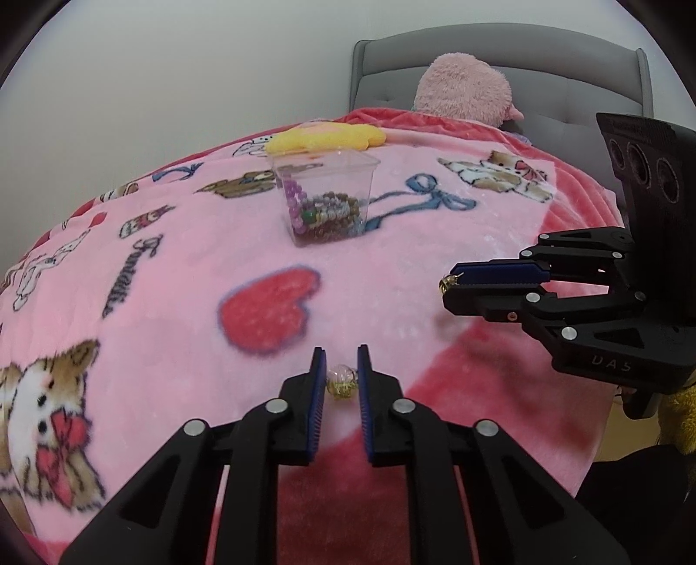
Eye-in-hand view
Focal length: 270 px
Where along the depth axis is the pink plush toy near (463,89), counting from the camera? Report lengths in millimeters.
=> roughly 666 mm
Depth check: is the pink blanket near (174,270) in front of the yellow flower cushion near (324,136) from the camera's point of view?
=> yes
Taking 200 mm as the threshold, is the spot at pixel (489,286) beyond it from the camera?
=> no
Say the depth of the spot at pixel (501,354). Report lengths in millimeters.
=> roughly 147 mm
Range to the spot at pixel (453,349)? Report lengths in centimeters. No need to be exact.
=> roughly 15 cm
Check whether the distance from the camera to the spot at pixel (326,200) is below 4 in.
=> no
